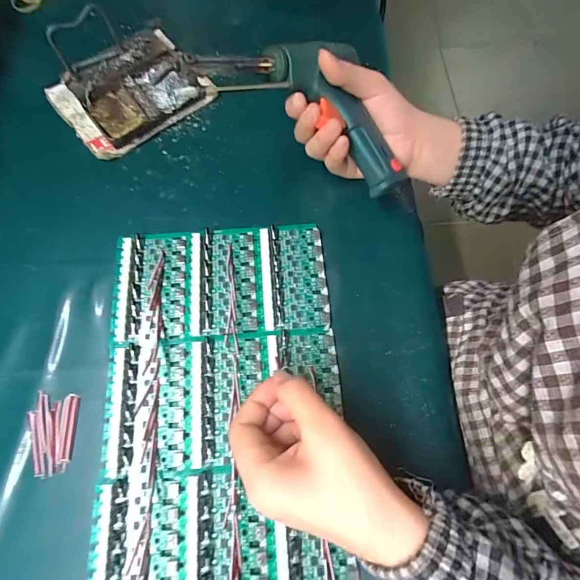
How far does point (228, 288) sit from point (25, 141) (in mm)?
278

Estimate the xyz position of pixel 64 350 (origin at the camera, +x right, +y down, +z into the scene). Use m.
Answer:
(-0.191, 0.052, 0.299)

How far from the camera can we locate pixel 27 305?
0.314 m

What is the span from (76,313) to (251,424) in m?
0.195

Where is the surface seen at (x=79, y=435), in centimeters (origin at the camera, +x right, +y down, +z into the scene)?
(-16.6, 11.4, 27.7)

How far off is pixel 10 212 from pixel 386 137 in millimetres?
369

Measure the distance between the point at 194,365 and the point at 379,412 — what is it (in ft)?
0.511

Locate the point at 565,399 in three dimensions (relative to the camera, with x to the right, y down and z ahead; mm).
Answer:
(162, 65, 207)

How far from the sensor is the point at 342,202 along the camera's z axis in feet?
1.132

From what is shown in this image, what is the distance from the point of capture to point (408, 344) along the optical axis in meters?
0.302

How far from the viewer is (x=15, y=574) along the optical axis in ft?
0.812

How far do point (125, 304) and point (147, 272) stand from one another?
34 millimetres

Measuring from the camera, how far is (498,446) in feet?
0.927

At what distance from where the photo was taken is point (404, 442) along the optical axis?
27.7 cm

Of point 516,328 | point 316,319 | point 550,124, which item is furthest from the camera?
point 550,124

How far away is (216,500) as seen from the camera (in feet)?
0.858

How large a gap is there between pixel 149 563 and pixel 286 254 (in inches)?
10.14

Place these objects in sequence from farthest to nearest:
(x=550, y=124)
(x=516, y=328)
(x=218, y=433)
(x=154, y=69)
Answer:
1. (x=154, y=69)
2. (x=550, y=124)
3. (x=218, y=433)
4. (x=516, y=328)

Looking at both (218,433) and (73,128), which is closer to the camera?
(218,433)

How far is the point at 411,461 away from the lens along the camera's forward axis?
27.5cm

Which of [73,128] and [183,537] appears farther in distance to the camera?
[73,128]

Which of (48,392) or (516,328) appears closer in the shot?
(516,328)

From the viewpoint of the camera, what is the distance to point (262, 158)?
362 mm
